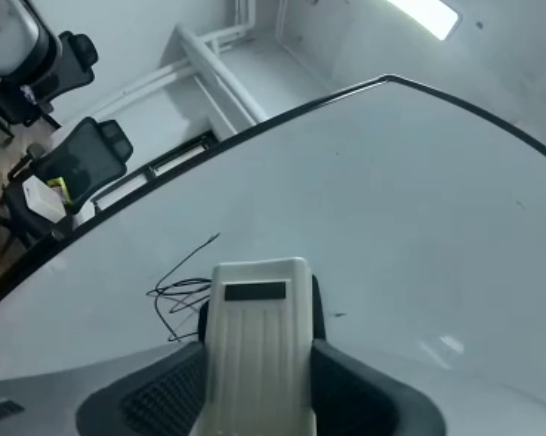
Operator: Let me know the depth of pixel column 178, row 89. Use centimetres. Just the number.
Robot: 223.1
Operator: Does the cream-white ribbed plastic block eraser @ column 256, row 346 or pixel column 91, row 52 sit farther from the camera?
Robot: pixel column 91, row 52
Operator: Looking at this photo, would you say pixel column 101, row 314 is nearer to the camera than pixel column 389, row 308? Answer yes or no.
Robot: no
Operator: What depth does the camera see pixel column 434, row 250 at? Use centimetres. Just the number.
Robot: 13.5
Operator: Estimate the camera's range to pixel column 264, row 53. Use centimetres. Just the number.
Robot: 237.9
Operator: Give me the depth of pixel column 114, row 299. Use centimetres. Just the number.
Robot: 15.4
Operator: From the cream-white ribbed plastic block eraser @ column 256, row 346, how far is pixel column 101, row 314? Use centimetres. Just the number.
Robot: 14.9
